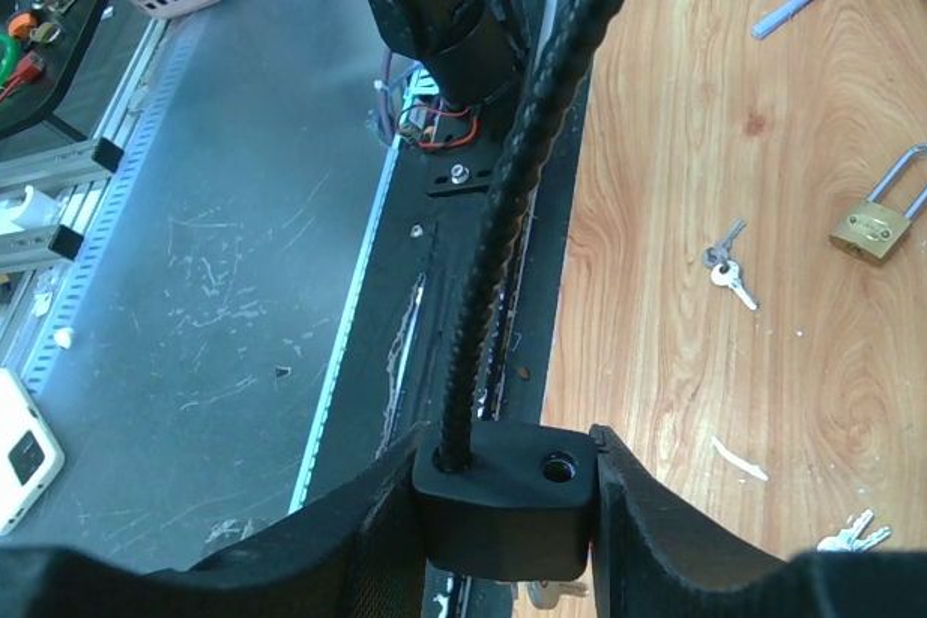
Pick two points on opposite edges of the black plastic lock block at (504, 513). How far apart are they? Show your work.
Physical size: about 3.0 cm
Edges: (504, 421), (504, 581)
Apparent size = 581 - 421 = 160 px
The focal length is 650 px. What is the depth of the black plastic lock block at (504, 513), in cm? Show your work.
Distance = focal length * physical size / apparent size = 650 * 3.0 / 160 = 12.2 cm
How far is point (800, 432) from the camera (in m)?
0.31
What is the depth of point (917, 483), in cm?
28.6
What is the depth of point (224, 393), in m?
0.48
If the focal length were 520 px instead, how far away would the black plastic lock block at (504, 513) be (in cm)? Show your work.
Distance = focal length * physical size / apparent size = 520 * 3.0 / 160 = 9.8 cm
